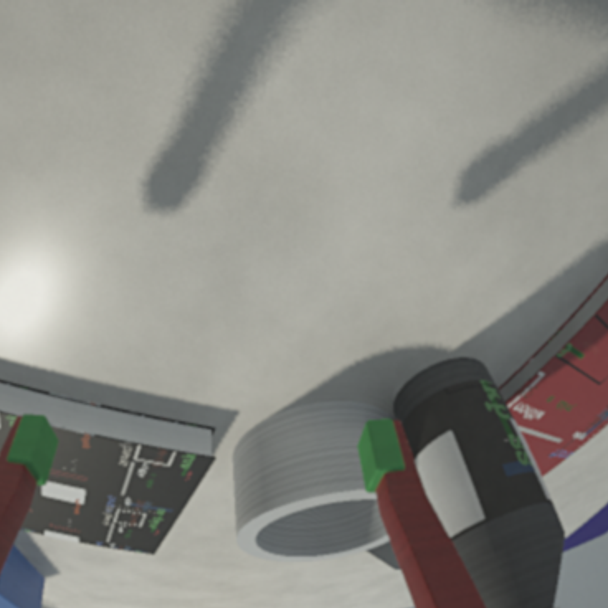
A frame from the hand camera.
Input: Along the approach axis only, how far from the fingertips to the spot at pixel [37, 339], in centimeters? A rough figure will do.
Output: I'd say 5 centimetres.
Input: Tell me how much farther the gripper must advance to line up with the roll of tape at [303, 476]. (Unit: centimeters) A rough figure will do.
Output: That'd be 2 centimetres.
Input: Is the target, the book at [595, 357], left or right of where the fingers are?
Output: I'm going with right.
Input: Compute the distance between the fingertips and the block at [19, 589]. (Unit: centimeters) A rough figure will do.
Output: 37 centimetres from the fingertips.
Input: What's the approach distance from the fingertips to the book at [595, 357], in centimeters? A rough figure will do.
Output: 6 centimetres in the pointing direction.
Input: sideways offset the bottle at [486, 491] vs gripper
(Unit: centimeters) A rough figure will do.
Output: 10 centimetres right to line up with the bottle at [486, 491].
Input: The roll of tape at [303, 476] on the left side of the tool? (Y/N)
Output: N
